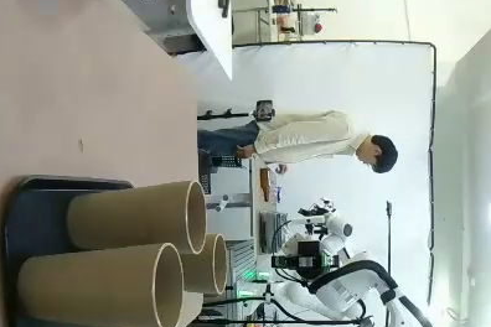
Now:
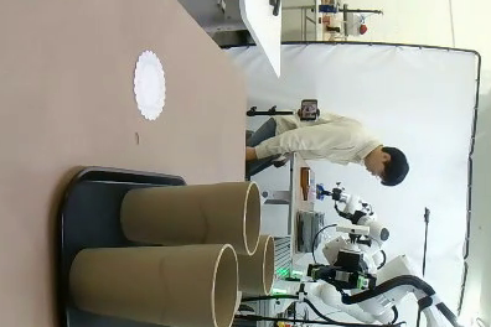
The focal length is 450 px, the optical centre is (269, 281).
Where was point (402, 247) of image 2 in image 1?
[366, 242]
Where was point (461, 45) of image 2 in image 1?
[417, 38]
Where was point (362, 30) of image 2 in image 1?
[317, 28]
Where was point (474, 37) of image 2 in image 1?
[429, 30]
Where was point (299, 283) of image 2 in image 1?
[265, 284]
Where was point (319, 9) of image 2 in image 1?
[272, 10]
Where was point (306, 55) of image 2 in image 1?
[261, 56]
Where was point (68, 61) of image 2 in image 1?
[7, 73]
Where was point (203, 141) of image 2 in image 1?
[152, 146]
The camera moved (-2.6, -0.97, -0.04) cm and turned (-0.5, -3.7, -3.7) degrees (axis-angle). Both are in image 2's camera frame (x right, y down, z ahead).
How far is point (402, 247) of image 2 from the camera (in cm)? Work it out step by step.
In image 1: (366, 242)
Lens distortion: small
Without the rotation = (366, 242) rotated by (0.5, 3.7, 3.7) degrees = (399, 245)
Disparity in x = 399 − 402 = -3 px, too small to triangulate
Estimated depth ≈ 347.7 cm
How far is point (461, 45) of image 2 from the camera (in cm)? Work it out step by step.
In image 1: (417, 38)
Lens distortion: too large to triangulate
Estimated depth ≈ 414.1 cm
